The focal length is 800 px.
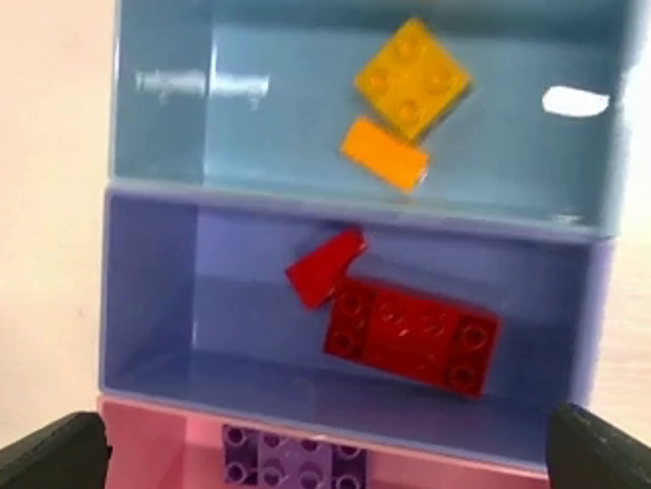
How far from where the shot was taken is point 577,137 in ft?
0.965

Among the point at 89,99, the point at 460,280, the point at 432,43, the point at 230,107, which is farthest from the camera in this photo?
the point at 89,99

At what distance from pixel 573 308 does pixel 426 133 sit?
0.086 metres

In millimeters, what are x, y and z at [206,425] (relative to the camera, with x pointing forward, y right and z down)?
(346, -52, 80)

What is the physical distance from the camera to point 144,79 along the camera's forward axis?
0.286 meters

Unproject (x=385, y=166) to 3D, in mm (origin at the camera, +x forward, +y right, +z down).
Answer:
(305, 23, -29)

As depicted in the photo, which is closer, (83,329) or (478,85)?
(478,85)

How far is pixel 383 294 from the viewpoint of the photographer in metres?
0.299

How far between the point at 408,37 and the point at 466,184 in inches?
2.30

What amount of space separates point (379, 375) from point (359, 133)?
0.096 m

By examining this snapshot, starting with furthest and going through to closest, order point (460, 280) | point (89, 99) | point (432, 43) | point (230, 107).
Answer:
point (89, 99) → point (230, 107) → point (460, 280) → point (432, 43)

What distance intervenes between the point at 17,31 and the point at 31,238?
0.091 meters

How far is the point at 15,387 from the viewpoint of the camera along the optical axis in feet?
1.248

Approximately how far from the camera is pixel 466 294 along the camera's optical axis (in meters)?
0.309

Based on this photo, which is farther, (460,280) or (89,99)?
(89,99)

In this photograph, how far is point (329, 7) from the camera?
304 mm

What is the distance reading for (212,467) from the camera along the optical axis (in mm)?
347

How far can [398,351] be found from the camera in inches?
11.80

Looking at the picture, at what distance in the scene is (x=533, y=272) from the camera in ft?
0.989

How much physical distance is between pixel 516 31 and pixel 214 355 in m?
0.176

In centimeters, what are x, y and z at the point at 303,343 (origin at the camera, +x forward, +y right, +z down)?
(33.1, -0.9, 4.1)

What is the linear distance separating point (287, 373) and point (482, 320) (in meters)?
0.084

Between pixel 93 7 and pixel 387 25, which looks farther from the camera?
pixel 93 7
